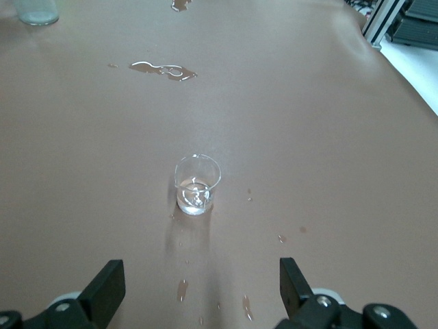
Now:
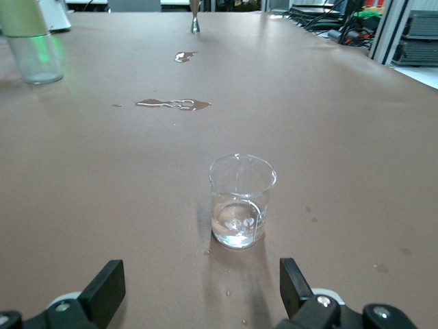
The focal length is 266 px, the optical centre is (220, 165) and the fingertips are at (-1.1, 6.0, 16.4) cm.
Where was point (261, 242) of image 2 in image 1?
[209, 212]
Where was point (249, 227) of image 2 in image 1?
[201, 203]
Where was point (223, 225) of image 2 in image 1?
[183, 200]
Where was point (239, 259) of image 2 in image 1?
[192, 222]
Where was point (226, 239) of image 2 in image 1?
[185, 209]
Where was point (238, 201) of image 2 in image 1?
[196, 185]
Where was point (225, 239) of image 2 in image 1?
[184, 209]
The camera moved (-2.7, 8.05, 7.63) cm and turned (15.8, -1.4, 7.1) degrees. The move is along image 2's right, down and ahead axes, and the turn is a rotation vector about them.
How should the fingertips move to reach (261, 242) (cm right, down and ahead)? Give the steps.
Same point in image 1: (209, 212)
Lens distortion: small
With the camera's turn undone = (209, 212) rotated by (-15.8, 1.4, -7.1) degrees = (226, 294)
Disparity in y = 294 - 242 = 52 px
Pixels from centre = 294 - 165 = 129 px
Depth = (focal length × move down - pixels from centre × move ahead) / disparity = (266 × 8.05 - 129 × 7.63) / 52 = (2141.3 - 984.27) / 52 = 1157.03 / 52 = 22.3 cm
Right of the camera = (x - centre x) × depth / focal length = (261 - 220) × 22.3 / 266 = 3.4 cm
Down from the camera = (y - centre y) × depth / focal length = (242 - 165) × 22.3 / 266 = 6.5 cm
From the fingertips = (right, down, depth) - fingertips = (3.4, 6.5, 22.3) - (-1.1, 6.0, 16.4) = (4.5, 0.5, 5.9) cm
Between the fingers? no
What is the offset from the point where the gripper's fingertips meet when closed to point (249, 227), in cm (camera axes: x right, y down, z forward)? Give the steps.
Same point in image 1: (201, 203)
Lens distortion: small
With the camera's turn undone = (201, 203) rotated by (-15.8, 1.4, -7.1) degrees = (216, 285)
Disparity in y = 285 - 227 = 58 px
Pixels from centre = 285 - 165 = 120 px
Depth = (focal length × move down - pixels from centre × move ahead) / disparity = (266 × 8.05 - 120 × 7.63) / 58 = (2141.3 - 915.6) / 58 = 1225.7 / 58 = 21.1 cm
Right of the camera = (x - centre x) × depth / focal length = (249 - 220) × 21.1 / 266 = 2.3 cm
Down from the camera = (y - centre y) × depth / focal length = (227 - 165) × 21.1 / 266 = 4.9 cm
From the fingertips = (right, down, depth) - fingertips = (2.3, 4.9, 21.1) - (-1.1, 6.0, 16.4) = (3.4, -1.1, 4.7) cm
Between the fingers? no
